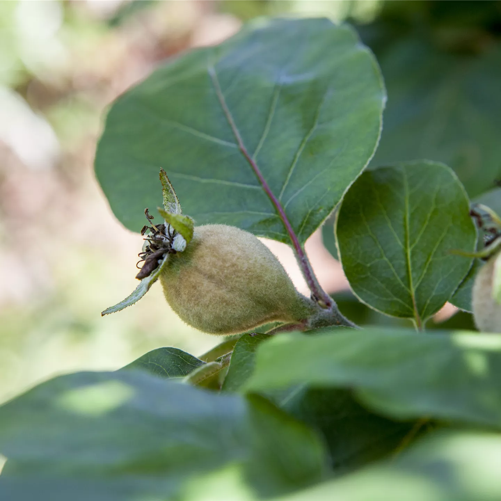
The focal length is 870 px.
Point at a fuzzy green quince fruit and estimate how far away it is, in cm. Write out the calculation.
Position in the image: (230, 283)
Edges: (166, 265), (315, 307)
Apparent size = √((315 − 166)² + (307 − 265)²) = 155 px
True size ≈ 3.0 cm
Depth = focal length × true size ÷ apparent size = 870 × 3.0 ÷ 155 = 16.8 cm
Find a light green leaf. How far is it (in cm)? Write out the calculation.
Position in the image: (248, 128)
Edges: (97, 175), (382, 88)
Apparent size = √((382 − 97)² + (175 − 88)²) = 298 px
True size ≈ 6.8 cm
Depth = focal length × true size ÷ apparent size = 870 × 6.8 ÷ 298 = 19.9 cm
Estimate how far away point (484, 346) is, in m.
0.129
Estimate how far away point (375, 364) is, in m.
0.124
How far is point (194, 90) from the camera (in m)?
0.212
